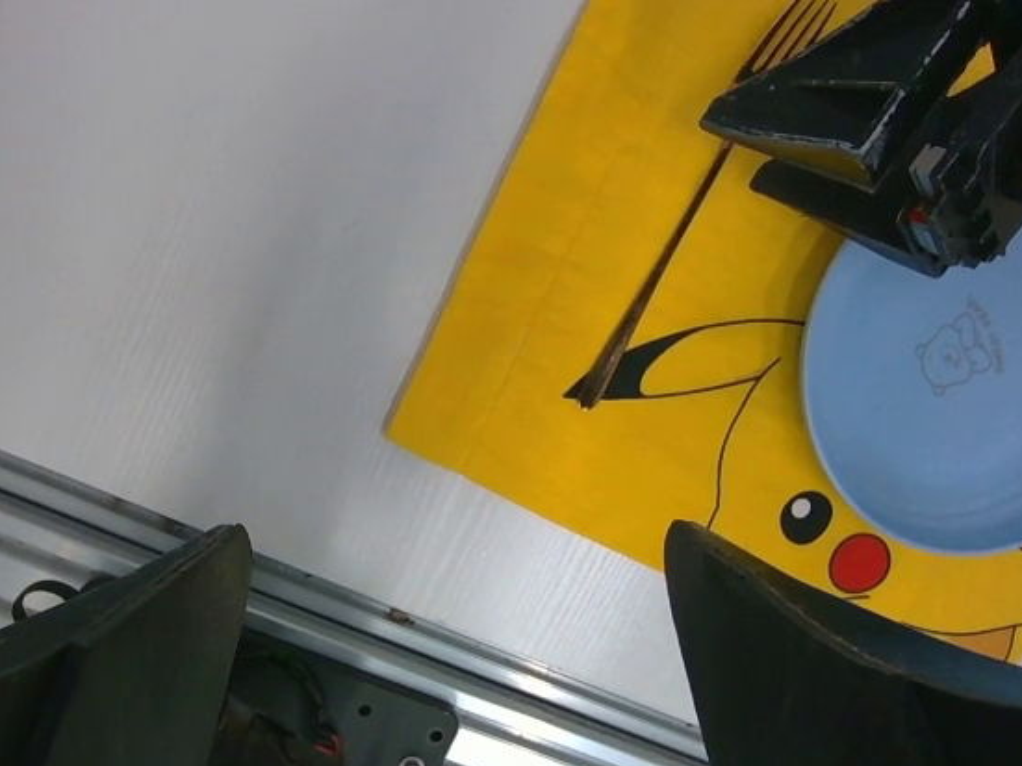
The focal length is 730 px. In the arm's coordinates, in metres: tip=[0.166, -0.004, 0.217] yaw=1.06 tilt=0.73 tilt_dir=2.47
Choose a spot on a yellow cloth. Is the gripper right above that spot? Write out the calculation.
Yellow cloth: at (613, 158)
Going straight down, the gripper lands at: (401, 422)
Gap right in the image ≈ 0.100 m
Gap up in the image ≈ 0.122 m
Image right, in the arm's axes = (cos(yaw), sin(yaw)) = (cos(1.06), sin(1.06)) = (0.489, 0.872)
Image up, in the arm's axes = (-sin(yaw), cos(yaw)) = (-0.872, 0.489)
Move = gap right × image right + gap up × image up = 0.100 × (0.489, 0.872) + 0.122 × (-0.872, 0.489) = (-0.057, 0.147) m
New position = tip + move = (0.166, -0.004) + (-0.057, 0.147) = (0.109, 0.143) m
Length of the move = √((-0.057)² + 0.147²) = 0.158 m
Lined up (within 0.02 m)? 0.158 ≥ 0.02, so no
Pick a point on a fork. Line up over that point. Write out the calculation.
Fork: at (798, 28)
Going straight down, the gripper lands at: (401, 422)
Gap right in the image ≈ 0.188 m
Gap up in the image ≈ 0.182 m
Image right, in the arm's axes = (cos(yaw), sin(yaw)) = (cos(1.06), sin(1.06)) = (0.489, 0.872)
Image up, in the arm's axes = (-sin(yaw), cos(yaw)) = (-0.872, 0.489)
Move = gap right × image right + gap up × image up = 0.188 × (0.489, 0.872) + 0.182 × (-0.872, 0.489) = (-0.067, 0.253) m
New position = tip + move = (0.166, -0.004) + (-0.067, 0.253) = (0.099, 0.249) m
Length of the move = √((-0.067)² + 0.253²) = 0.262 m
Lined up already (within 0.02 m)? 0.262 ≥ 0.02, so no
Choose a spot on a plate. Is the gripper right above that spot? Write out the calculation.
Plate: at (917, 362)
Going straight down, the gripper lands at: (401, 422)
Gap right in the image ≈ 0.265 m
Gap up in the image ≈ 0.026 m
Image right, in the arm's axes = (cos(yaw), sin(yaw)) = (cos(1.06), sin(1.06)) = (0.489, 0.872)
Image up, in the arm's axes = (-sin(yaw), cos(yaw)) = (-0.872, 0.489)
Move = gap right × image right + gap up × image up = 0.265 × (0.489, 0.872) + 0.026 × (-0.872, 0.489) = (0.107, 0.244) m
New position = tip + move = (0.166, -0.004) + (0.107, 0.244) = (0.273, 0.240) m
Length of the move = √(0.107² + 0.244²) = 0.266 m
Lined up (within 0.02 m)? 0.266 ≥ 0.02, so no
